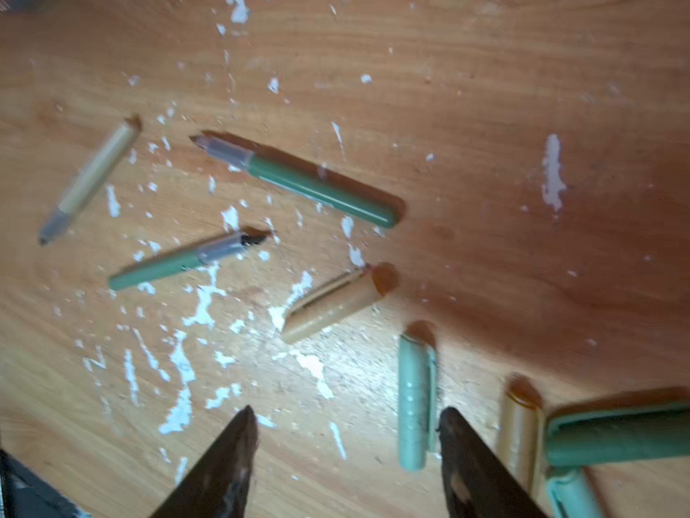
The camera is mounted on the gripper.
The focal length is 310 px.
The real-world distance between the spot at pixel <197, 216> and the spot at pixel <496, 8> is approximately 181 millimetres.
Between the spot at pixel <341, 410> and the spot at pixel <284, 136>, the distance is 140 millimetres.
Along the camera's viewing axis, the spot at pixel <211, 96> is 175 millimetres out.
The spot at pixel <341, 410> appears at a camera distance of 167 millimetres.
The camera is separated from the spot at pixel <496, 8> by 125 millimetres.
